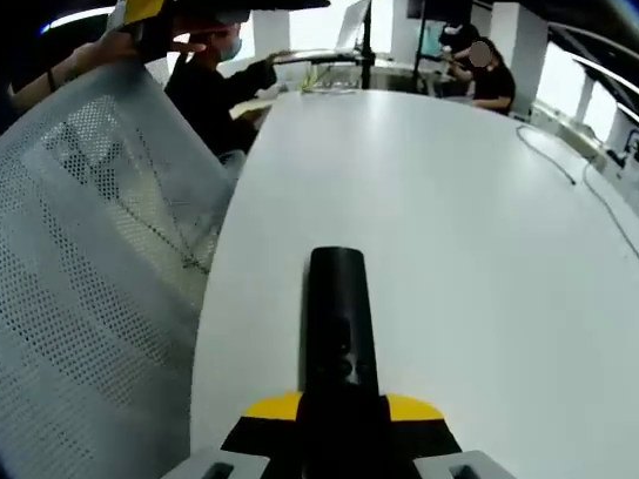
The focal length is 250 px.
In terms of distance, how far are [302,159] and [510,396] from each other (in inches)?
12.47

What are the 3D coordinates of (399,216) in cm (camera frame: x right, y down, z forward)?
(7.2, -2.2, 21.6)

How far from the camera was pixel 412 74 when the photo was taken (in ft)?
4.717

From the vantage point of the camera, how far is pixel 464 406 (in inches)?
3.96

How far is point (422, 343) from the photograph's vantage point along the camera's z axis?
133 mm

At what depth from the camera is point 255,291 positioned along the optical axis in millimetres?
167

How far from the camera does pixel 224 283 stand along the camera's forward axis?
0.570ft

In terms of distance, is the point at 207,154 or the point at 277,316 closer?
the point at 277,316

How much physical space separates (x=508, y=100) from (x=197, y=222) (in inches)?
86.83

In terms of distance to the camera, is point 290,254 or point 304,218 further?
point 304,218

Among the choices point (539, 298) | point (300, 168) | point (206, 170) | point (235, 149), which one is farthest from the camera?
point (235, 149)

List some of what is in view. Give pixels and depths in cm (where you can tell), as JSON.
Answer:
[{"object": "black remote control", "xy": [338, 312], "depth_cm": 13.0}, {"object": "white table", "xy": [493, 265], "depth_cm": 17.2}, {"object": "white mesh chair", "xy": [71, 302]}]

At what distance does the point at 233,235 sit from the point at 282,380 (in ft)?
0.430

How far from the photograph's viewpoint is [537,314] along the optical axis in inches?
5.32

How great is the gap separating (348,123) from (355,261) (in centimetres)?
32.5

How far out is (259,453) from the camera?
0.055 meters

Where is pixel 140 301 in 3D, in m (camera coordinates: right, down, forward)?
(-0.123, 0.036, 0.133)

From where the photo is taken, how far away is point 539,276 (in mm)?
160
